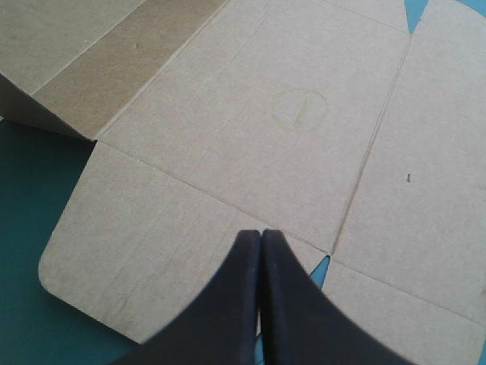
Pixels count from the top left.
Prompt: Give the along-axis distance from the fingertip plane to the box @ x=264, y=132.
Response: 8.2 in

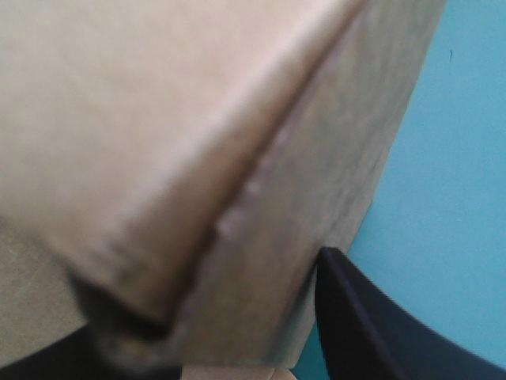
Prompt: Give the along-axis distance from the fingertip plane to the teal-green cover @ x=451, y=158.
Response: 4.3 in

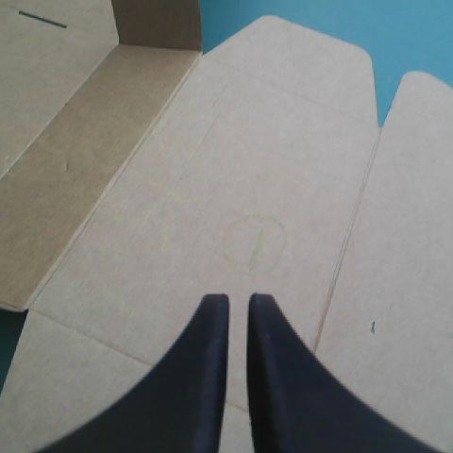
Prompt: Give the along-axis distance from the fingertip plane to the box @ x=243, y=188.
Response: 10.6 in

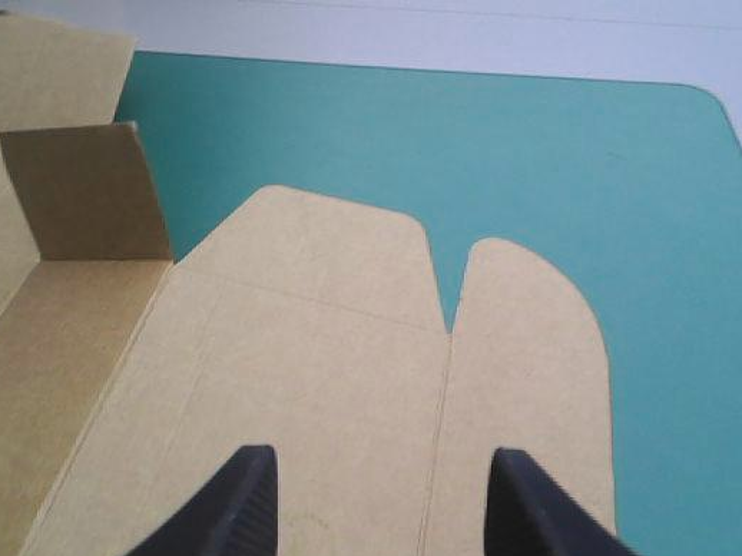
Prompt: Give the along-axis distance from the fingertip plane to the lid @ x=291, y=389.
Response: 11.0 in

